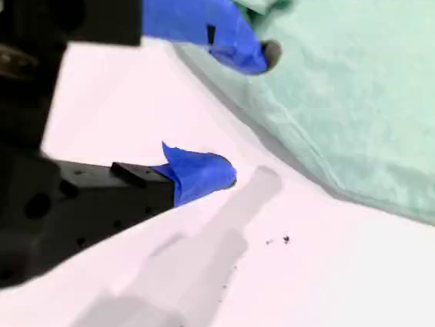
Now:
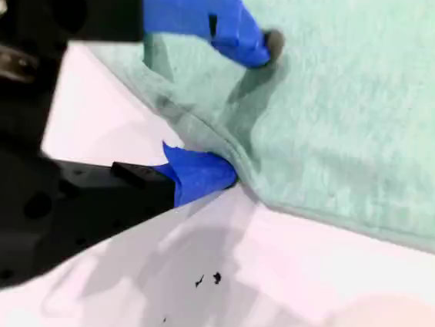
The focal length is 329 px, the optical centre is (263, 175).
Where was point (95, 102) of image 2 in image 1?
[154, 112]
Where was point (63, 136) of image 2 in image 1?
[116, 133]
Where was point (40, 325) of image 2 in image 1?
[63, 293]
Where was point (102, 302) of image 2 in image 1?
[137, 276]
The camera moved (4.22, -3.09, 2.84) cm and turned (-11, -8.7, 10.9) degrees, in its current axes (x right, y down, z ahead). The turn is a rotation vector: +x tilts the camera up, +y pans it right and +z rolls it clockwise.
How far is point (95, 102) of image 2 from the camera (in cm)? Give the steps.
Match in image 1: (154, 112)
Lens distortion: too large to triangulate
Depth ≈ 18.3 cm
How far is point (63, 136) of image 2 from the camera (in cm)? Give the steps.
Match in image 1: (116, 133)
Lens distortion: too large to triangulate
Depth ≈ 18.5 cm
